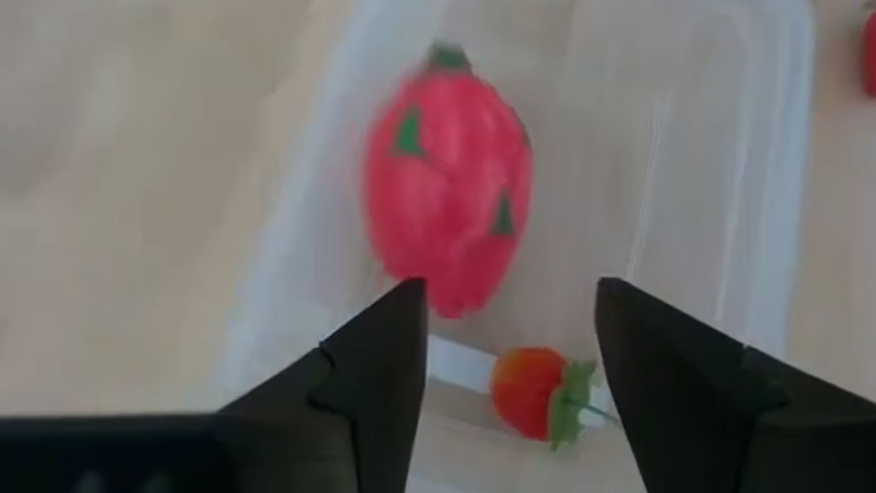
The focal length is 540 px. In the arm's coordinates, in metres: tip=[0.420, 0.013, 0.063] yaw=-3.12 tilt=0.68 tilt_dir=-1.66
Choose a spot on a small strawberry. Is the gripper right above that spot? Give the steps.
Small strawberry: pixel (534, 391)
Spot straight below the gripper: (482, 337)
Error right in the picture: about 0.012 m
Error up in the picture: about -0.017 m
Picture right, in the arm's axes = (cos(yaw), sin(yaw)) = (cos(-3.12), sin(-3.12)) = (-1.000, -0.022)
Picture up, in the arm's axes = (-sin(yaw), cos(yaw)) = (0.022, -1.000)
Move = error right * picture right + error up * picture up = 0.012 * (-1.000, -0.022) + (-0.017) * (0.022, -1.000) = (-0.012, 0.017) m
Target = tip + move = (0.420, 0.013) + (-0.012, 0.017) = (0.408, 0.030) m
Distance to move = sqrt((-0.012)^2 + 0.017^2) = 0.021 m
Lined up (within 0.02 m)? 0.021 >= 0.02, so no
